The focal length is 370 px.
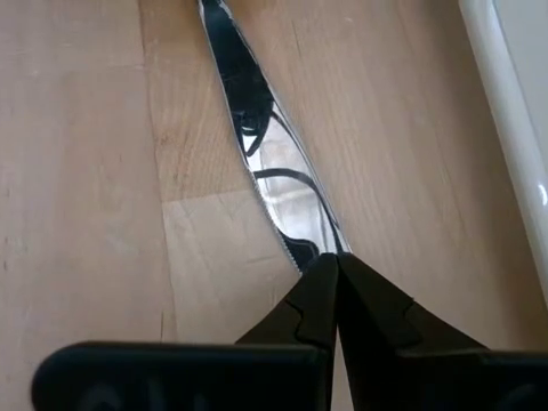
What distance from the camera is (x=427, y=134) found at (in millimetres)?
101

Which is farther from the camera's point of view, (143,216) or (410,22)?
(410,22)

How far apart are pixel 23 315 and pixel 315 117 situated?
0.275ft

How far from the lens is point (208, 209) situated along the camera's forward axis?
0.09 meters

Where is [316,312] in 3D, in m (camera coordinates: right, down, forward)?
(0.008, 0.020, 0.069)

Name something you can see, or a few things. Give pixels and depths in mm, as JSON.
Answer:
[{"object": "metal knife", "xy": [255, 126], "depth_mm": 95}, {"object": "blade", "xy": [306, 242], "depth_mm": 89}]

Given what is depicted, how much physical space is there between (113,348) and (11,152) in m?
0.08

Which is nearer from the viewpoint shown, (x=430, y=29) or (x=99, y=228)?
(x=99, y=228)

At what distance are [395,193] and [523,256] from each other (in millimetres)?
42

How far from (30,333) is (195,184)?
0.05 metres

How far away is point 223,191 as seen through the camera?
0.294 feet

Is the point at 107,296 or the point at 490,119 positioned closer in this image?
the point at 107,296

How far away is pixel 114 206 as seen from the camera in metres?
0.09

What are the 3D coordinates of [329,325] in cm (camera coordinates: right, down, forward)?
(1.0, 2.1, 6.4)

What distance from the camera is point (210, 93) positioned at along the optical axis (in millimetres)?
98

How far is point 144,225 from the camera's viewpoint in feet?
0.28

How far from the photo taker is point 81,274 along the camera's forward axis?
86mm

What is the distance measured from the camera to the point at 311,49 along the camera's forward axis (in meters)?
0.10
